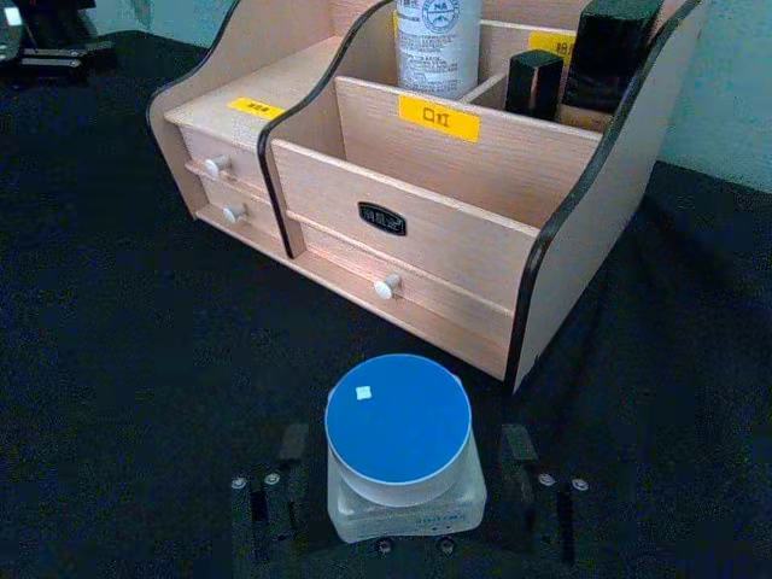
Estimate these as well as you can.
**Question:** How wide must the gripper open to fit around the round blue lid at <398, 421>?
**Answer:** 2.1 in.

